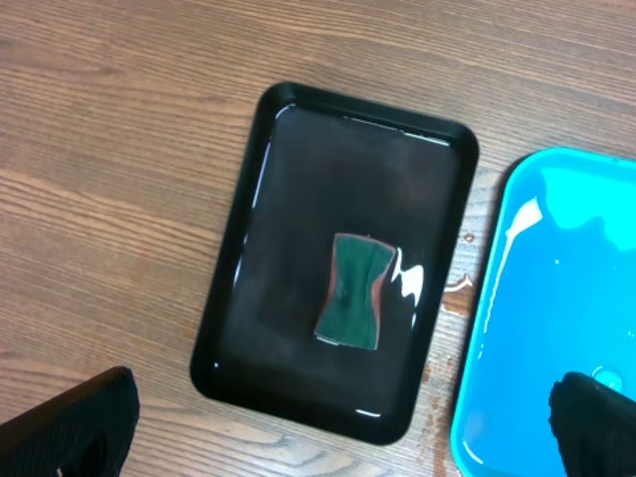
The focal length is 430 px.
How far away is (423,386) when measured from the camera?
0.379 m

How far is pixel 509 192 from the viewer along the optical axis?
14.44 inches

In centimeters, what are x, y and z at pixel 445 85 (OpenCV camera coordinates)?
(11.7, -14.0, 38.6)

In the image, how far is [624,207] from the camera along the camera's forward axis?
362 millimetres

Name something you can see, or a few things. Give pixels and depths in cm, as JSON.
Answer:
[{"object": "green-and-red sponge", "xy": [355, 292], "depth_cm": 36.1}, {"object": "smaller black tray", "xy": [285, 265], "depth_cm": 39.2}]

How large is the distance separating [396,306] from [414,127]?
15.9 cm

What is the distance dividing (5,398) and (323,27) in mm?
459

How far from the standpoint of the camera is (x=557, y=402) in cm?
9.2

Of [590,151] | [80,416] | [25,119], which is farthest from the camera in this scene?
[25,119]

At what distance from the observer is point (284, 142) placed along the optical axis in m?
0.394

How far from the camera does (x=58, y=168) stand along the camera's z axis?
16.68 inches

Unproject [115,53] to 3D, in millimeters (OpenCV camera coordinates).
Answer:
(-192, -176, 421)

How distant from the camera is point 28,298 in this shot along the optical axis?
422mm

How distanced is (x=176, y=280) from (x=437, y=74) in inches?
12.03

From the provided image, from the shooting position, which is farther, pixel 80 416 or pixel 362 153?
pixel 362 153

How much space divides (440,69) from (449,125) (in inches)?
2.38

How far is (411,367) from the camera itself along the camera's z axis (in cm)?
37.8

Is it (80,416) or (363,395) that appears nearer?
(80,416)
